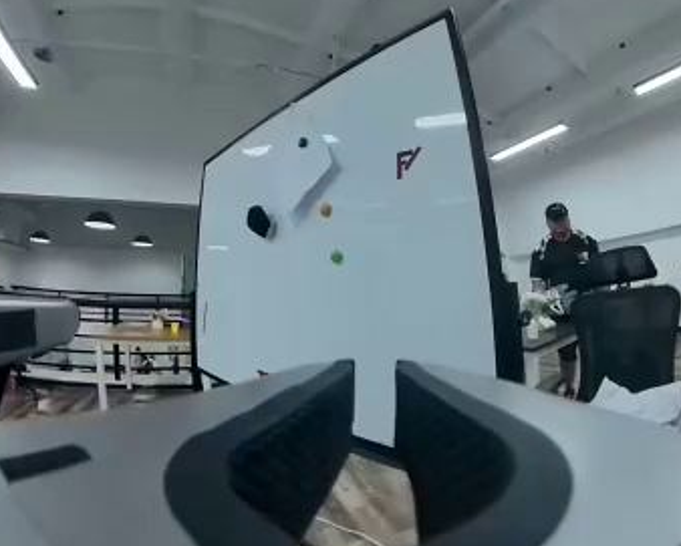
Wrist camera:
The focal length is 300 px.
Can you tell how far pixel (424, 385) is from the camera? Answer in a sentence.
Answer: Looking through the camera, pixel (424, 385) is about 94 mm away.
Looking at this photo, what's the depth of the marker near (317, 186)? Answer in a sentence.
Answer: From where the picture was taken, the marker near (317, 186) is about 749 mm away.
Between the marker near (317, 186) and pixel (236, 101), what's the distance? Answer in a sentence.
Answer: The Euclidean distance from the marker near (317, 186) to pixel (236, 101) measures 4176 mm.
depth from camera for pixel (389, 357)
Answer in a sentence.
Answer: Measured from the camera, pixel (389, 357) is 590 mm away.
For this photo, is pixel (236, 101) or pixel (412, 337) closer to the camera? Answer in a sentence.
Answer: Comparing how far pixel (236, 101) and pixel (412, 337) are from the camera, the nearer is pixel (412, 337).
which is deeper pixel (218, 315) or pixel (150, 135)
Answer in a sentence.
Answer: Between pixel (218, 315) and pixel (150, 135), the object deeper in the scene is pixel (150, 135).
